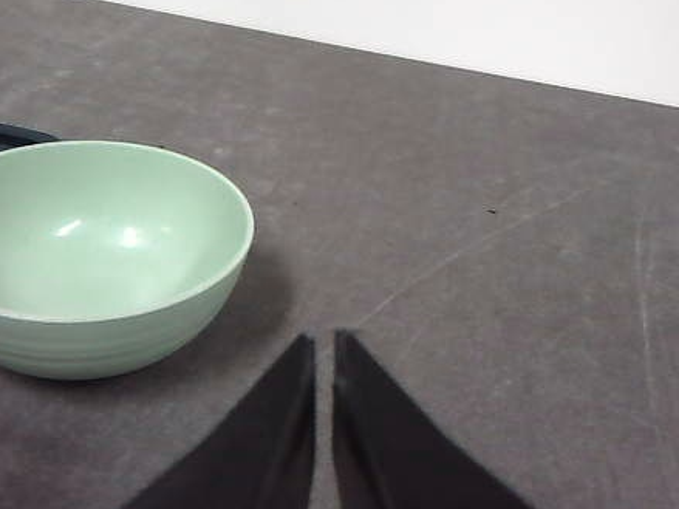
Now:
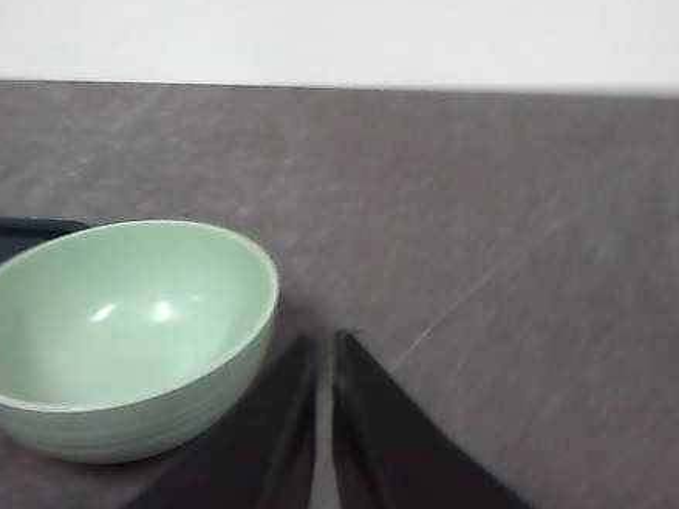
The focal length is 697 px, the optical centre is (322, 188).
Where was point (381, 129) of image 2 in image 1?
[368, 94]
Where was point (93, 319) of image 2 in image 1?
[55, 233]
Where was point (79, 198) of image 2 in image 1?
[52, 111]
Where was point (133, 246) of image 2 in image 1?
[106, 167]
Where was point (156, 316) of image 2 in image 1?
[122, 241]
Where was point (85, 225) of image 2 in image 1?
[57, 138]
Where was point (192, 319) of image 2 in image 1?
[156, 250]
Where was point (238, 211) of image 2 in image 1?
[215, 151]
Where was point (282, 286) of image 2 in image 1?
[254, 233]
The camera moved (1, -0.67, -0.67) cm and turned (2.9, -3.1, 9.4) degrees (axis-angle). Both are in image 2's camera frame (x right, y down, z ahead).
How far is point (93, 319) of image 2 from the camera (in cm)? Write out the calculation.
In image 1: (55, 233)
Lens distortion: small
With the camera's turn undone = (55, 233) rotated by (-2.9, 3.1, -9.4) degrees = (109, 307)
Shift in x = 109 - 93 = 16 px
Pixels from centre = 109 - 322 = -213 px
Depth = (focal length × move right - pixels from centre × move ahead) / shift = (697 × 1 - (-213) × (-0.67)) / 16 = (697 - 142.71) / 16 = 554.29 / 16 = 34.6 cm
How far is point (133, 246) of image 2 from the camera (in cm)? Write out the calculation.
In image 1: (106, 167)
Lens distortion: small
With the camera's turn undone = (106, 167) rotated by (-2.9, 3.1, -9.4) degrees = (149, 234)
Shift in x = 149 - 133 = 16 px
Pixels from centre = 149 - 322 = -173 px
Depth = (focal length × move right - pixels from centre × move ahead) / shift = (697 × 1 - (-173) × (-0.67)) / 16 = (697 - 115.91) / 16 = 581.09 / 16 = 36.3 cm
